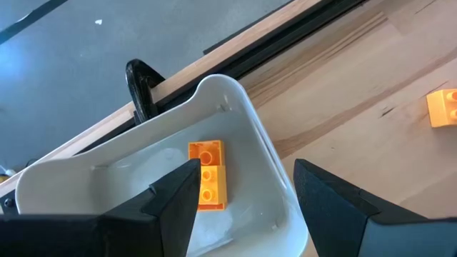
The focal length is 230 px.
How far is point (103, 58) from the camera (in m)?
1.327
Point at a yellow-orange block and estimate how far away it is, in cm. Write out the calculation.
Location: (441, 99)
Endpoints: (441, 90), (441, 126)
Apparent span = 126 - 90 = 36 px
Actual span ~ 3.2 cm
Distance from the camera = focal length * actual span / apparent span = 230 * 3.2 / 36 = 20.4 cm
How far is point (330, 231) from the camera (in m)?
0.077
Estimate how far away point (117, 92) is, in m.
1.276
